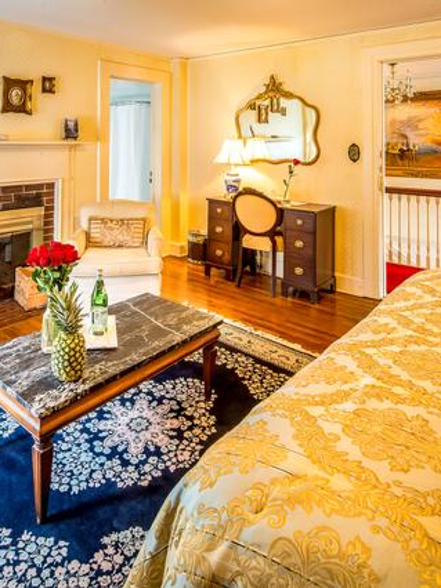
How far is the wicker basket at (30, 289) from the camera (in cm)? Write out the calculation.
Edges: (16, 268), (38, 309)
Physical size ≈ 41.4 cm
Size in the image = √((38 − 16)² + (309 − 268)²) = 47 px
Focal length ≈ 470 px
Depth = focal length × physical size ÷ size in the image = 470 × 41.4 ÷ 47 = 414.0 cm
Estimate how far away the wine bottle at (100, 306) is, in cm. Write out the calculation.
Edges: (99, 269), (98, 335)
Physical size ≈ 32.6 cm
Size in the image = √((99 − 98)² + (335 − 269)²) = 66 px
Depth = focal length × physical size ÷ size in the image = 470 × 32.6 ÷ 66 = 232.2 cm
